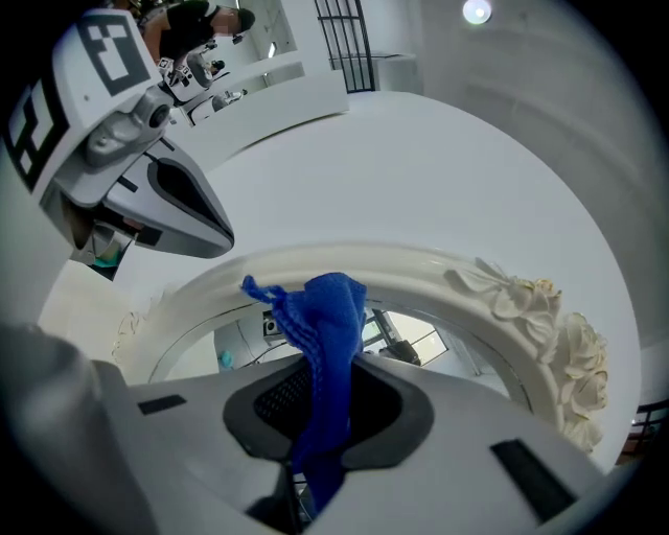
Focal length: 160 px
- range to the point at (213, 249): 107 mm
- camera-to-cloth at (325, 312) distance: 91 mm
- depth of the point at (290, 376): 68 mm
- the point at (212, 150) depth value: 589 mm
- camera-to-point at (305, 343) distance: 89 mm
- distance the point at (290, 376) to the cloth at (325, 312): 40 mm
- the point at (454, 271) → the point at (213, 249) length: 187 mm
